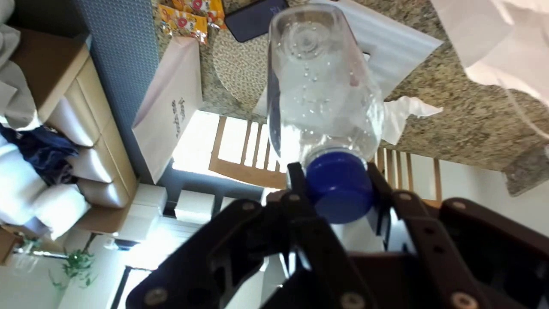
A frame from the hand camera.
In terms of distance from the camera, does the spot at pixel (88, 146) exceed the spot at pixel (200, 213)? Yes or no?

No.

From the viewpoint of this shot, is the spot at pixel (95, 221) under 7 metres away? Yes or no?

Yes.

farther from camera: the spot at pixel (50, 231) than the spot at pixel (28, 283)? Yes or no?

No.

I'd like the distance from the camera to the spot at pixel (353, 204). (in meters)

Roughly 0.14 metres from the viewpoint.

